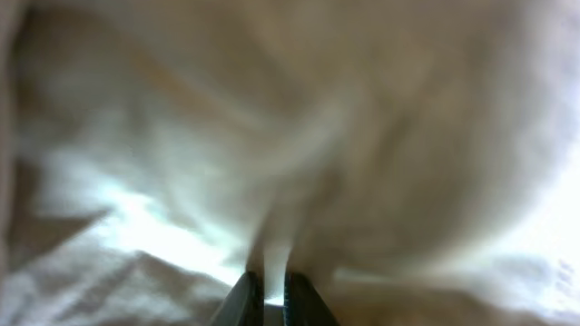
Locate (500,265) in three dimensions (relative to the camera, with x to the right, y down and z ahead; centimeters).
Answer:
(5.2, 2.5, 9.2)

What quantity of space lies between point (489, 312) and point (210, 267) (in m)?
0.074

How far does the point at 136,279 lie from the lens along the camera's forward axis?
101 millimetres

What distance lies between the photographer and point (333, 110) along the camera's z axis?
0.085 metres

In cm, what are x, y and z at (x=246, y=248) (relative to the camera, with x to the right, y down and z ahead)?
(-1.1, 2.2, 9.4)

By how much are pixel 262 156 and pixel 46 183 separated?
0.209ft

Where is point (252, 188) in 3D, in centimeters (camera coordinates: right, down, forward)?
(-0.9, 0.6, 8.9)

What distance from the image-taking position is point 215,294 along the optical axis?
9.9 centimetres

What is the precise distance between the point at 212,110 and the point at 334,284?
0.179ft

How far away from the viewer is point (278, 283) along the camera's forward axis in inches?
3.77

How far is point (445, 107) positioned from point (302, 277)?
5.2cm

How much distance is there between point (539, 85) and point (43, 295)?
0.474 feet

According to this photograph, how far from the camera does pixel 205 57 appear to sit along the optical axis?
0.084 m

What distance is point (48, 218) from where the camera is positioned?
0.332 feet

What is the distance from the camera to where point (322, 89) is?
0.276ft

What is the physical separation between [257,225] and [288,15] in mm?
51

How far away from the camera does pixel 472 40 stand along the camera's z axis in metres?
0.080

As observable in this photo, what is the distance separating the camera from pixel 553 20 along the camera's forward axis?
0.075 meters
